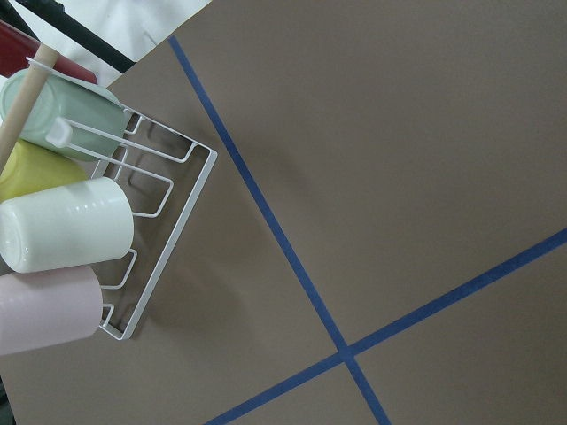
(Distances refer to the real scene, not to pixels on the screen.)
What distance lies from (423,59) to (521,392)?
29.5cm

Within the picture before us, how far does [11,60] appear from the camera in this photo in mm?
519

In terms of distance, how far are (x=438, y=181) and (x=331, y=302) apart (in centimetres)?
14.5

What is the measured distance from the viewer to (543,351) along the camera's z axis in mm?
322

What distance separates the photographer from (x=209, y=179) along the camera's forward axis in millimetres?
438

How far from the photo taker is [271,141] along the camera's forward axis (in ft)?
1.38

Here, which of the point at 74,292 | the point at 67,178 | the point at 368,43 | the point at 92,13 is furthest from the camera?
the point at 92,13

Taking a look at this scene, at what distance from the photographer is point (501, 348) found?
1.089 feet

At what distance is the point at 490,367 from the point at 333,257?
0.16 meters

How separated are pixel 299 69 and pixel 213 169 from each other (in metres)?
0.14

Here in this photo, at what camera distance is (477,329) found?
0.34 m

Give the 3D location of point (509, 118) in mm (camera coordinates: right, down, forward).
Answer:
(192, -82, 349)

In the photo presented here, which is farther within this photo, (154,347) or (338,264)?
(154,347)

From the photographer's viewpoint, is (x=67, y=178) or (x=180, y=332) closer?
(x=67, y=178)

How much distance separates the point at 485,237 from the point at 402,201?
0.244 ft

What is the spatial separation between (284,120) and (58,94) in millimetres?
202

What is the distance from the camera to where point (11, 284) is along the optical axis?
31.7 centimetres

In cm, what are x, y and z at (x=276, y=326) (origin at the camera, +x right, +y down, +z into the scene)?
(-0.7, 10.7, 39.6)

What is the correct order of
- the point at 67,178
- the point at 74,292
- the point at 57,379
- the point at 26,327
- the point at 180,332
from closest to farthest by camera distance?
the point at 26,327 → the point at 74,292 → the point at 67,178 → the point at 180,332 → the point at 57,379

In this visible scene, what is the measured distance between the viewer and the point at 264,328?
1.312 feet

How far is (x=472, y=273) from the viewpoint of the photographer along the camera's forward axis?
34.5 centimetres

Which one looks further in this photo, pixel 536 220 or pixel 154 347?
pixel 154 347

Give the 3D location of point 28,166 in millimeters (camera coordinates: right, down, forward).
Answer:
(-205, -39, 331)
